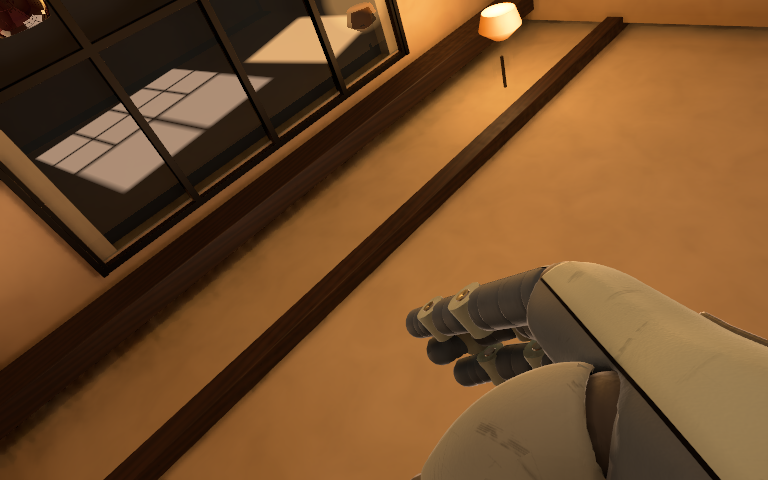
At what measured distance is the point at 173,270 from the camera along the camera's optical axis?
303.4 cm

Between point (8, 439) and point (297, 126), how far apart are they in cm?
280.7

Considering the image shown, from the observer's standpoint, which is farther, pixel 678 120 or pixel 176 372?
pixel 678 120

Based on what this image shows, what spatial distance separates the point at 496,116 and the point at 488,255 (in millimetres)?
1579

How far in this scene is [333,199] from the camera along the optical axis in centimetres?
371.9

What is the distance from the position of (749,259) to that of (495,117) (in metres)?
2.122

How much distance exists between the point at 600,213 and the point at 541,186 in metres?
0.450

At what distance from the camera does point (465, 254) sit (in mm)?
2890

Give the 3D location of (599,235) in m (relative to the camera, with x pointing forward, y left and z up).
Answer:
(2.695, -1.246, 0.026)

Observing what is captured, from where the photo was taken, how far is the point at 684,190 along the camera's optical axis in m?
2.751

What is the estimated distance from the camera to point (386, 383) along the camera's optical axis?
2.410m

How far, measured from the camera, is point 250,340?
114.03 inches

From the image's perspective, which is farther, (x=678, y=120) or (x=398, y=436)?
(x=678, y=120)

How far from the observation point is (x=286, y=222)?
368.0 centimetres

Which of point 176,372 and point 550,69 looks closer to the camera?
point 176,372

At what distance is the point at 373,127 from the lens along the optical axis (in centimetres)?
380.1

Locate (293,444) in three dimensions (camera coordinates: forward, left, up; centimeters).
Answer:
(231.7, 45.0, -101.7)

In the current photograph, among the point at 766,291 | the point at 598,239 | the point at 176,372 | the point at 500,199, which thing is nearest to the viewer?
the point at 766,291

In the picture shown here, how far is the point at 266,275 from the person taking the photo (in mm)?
3293

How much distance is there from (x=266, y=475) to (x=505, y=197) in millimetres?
2185

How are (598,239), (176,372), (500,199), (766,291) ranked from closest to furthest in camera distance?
1. (766,291)
2. (598,239)
3. (176,372)
4. (500,199)

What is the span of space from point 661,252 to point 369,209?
6.244 feet

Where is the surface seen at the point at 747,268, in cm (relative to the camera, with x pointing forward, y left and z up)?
(228.7, -178.4, -14.0)
